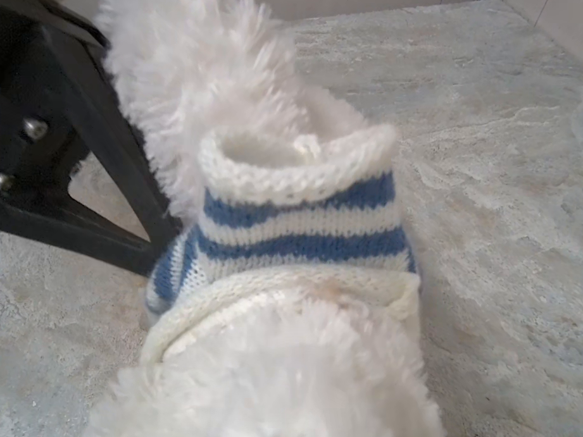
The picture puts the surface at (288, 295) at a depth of 9.6 cm.
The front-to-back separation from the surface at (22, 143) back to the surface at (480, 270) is 20.8 cm.
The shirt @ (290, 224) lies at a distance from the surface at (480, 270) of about 29.1 cm.
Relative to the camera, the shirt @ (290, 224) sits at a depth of 10.0 cm.
